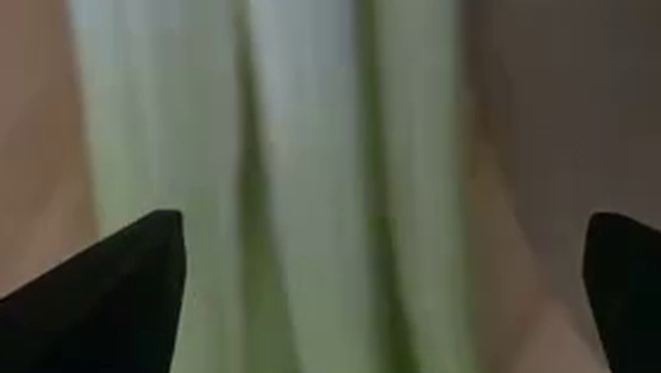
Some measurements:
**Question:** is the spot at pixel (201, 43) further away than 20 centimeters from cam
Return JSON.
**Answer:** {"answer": false}

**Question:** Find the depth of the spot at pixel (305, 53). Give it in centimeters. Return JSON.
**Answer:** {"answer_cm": 13.3}

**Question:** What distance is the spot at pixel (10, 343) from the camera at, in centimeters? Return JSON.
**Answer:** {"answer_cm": 6.9}

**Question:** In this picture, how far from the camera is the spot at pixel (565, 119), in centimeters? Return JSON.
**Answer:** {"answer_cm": 14.2}

